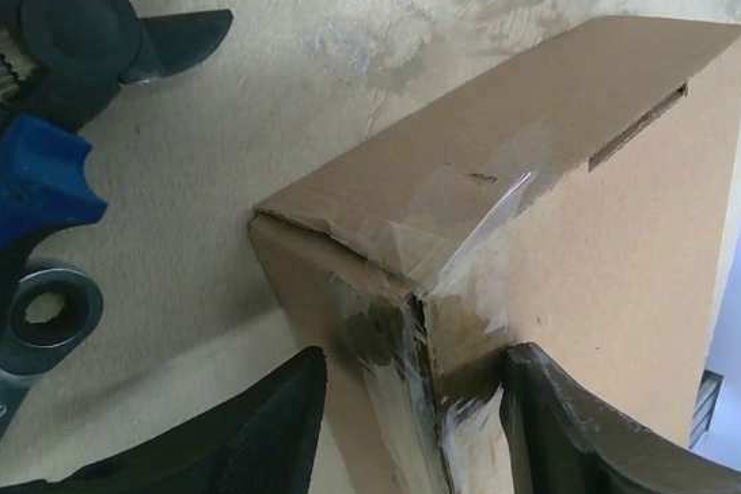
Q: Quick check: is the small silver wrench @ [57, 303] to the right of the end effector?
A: No.
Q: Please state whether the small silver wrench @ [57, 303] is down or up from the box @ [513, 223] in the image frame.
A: Down.
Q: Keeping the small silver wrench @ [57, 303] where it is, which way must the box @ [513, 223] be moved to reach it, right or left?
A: Left.
